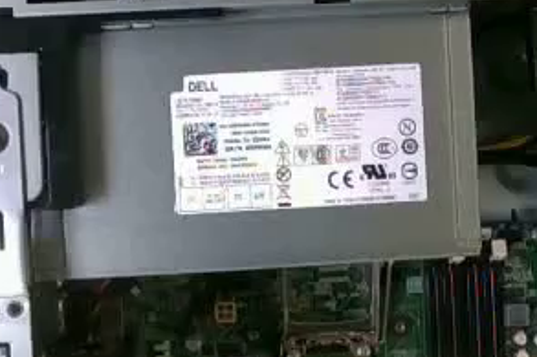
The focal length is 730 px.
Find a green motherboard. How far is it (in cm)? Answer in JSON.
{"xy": [222, 334], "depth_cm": 36.7}
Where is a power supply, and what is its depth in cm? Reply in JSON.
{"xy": [257, 140], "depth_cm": 22.4}
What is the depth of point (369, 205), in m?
0.225
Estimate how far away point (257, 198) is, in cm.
22.4
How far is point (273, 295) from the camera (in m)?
0.367
